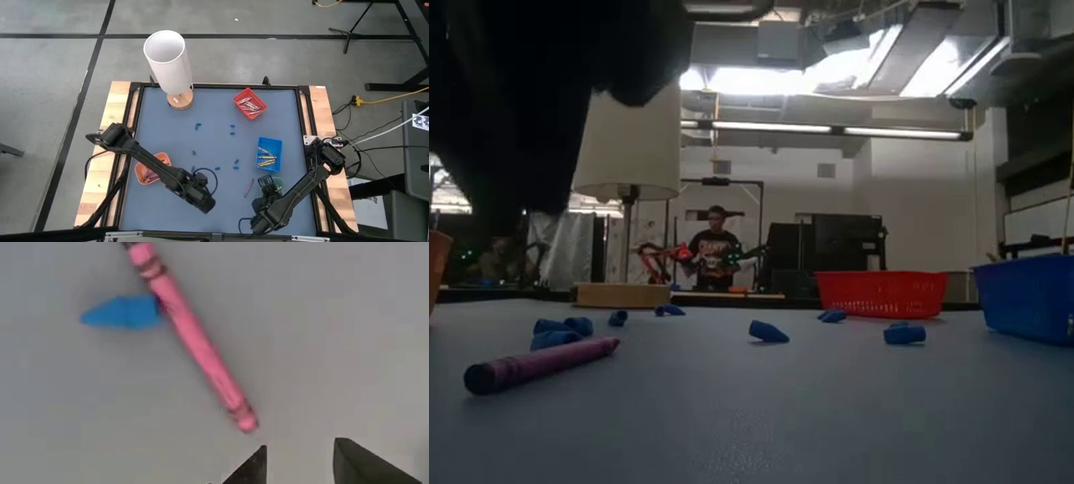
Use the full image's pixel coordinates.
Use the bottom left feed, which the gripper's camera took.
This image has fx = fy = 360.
Prompt: Under 20 cm from the camera, the spot at (14, 382)? Yes or no?
Response: Yes.

Prompt: Tell me the distance from the camera to the pink crayon at (184, 331). Report lengths in cm. Leave out the unit.
Response: 13.0

Prompt: Find the depth of the spot at (158, 254). Report lengths in cm. Leave out the unit.
Response: 12.7

Prompt: From the camera, how far is the spot at (299, 360), in cm? Leave out the unit.
Response: 14.6

Prompt: How far does the camera sit from the spot at (111, 340), in cm? Leave out the unit.
Response: 13.1

